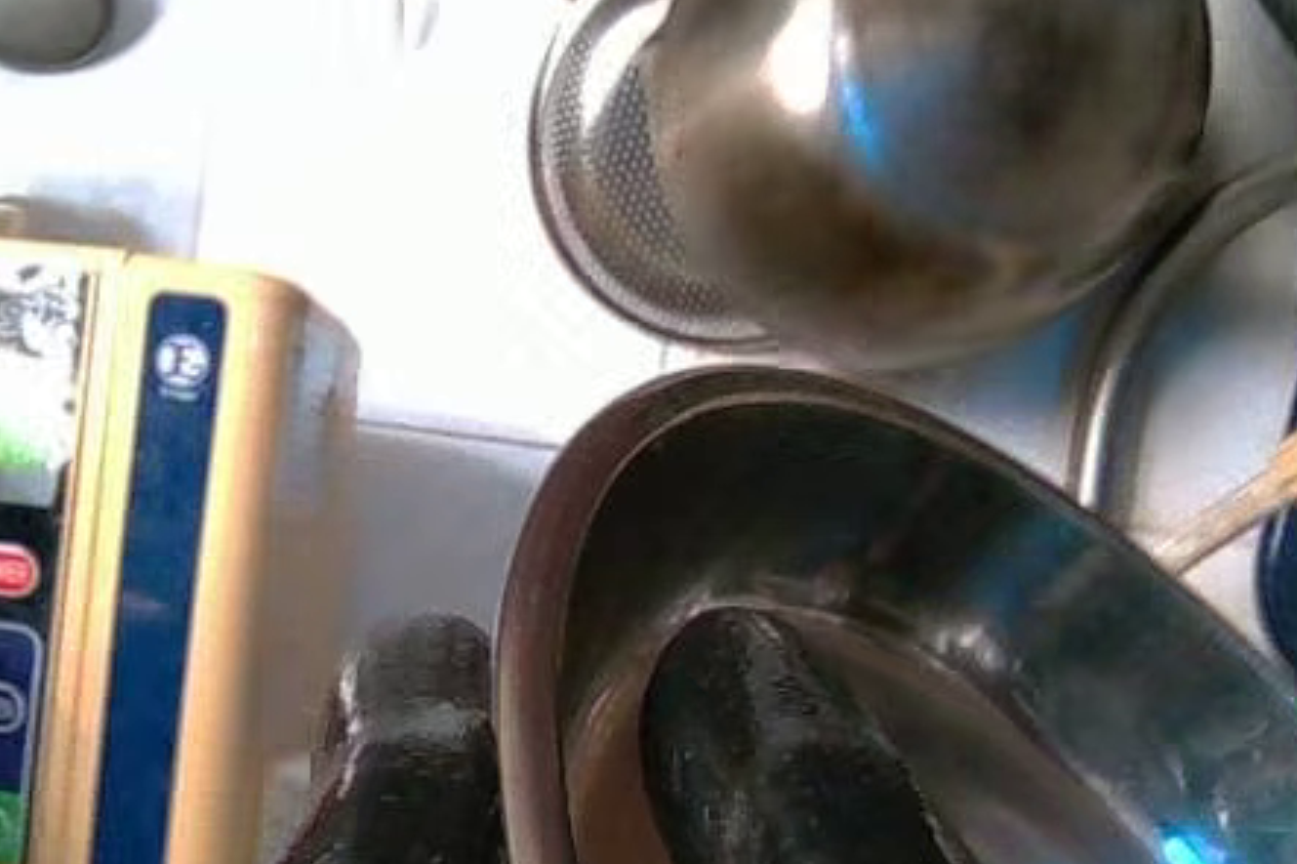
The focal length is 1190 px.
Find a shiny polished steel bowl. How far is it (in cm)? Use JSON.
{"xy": [929, 106], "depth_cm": 33.4}
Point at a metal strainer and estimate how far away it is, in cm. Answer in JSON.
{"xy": [592, 156], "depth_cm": 43.7}
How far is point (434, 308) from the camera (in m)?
0.48
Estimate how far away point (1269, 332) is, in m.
0.46
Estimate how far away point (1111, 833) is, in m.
0.20
